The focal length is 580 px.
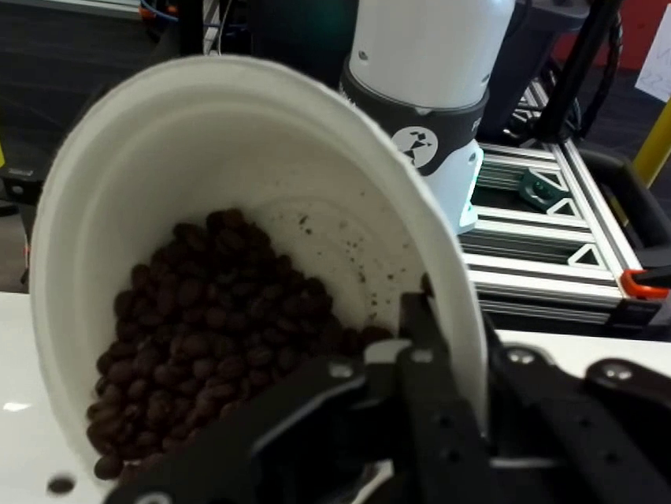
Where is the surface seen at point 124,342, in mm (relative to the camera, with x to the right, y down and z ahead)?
(-76, 32, 206)

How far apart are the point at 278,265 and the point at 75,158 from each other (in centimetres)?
7.3

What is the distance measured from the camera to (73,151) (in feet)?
0.584

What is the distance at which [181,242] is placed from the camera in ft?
0.693

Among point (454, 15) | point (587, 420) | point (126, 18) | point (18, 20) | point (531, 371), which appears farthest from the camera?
point (126, 18)

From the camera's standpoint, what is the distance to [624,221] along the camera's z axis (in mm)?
651

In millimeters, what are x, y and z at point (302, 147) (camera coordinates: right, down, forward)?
(-10, -32, 178)

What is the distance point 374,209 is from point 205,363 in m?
0.079

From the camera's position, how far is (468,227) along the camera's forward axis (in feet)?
1.821

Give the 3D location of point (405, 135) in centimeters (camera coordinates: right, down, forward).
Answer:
(5.3, -8.7, 43.6)

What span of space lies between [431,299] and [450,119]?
299 millimetres

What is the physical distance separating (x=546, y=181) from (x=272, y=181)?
0.527m

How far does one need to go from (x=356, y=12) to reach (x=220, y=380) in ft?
1.619

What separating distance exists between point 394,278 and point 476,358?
53 mm

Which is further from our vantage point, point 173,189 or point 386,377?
point 173,189

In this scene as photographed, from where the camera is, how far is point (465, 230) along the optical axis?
0.557 m

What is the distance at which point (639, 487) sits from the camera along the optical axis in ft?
0.261

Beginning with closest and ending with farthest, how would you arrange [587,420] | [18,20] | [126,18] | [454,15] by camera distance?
1. [587,420]
2. [454,15]
3. [18,20]
4. [126,18]

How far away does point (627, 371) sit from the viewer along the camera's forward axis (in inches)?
4.72

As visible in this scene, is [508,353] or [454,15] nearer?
[508,353]

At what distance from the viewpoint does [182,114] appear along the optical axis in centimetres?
17.4

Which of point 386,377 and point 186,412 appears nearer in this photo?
point 386,377

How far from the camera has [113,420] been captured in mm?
190
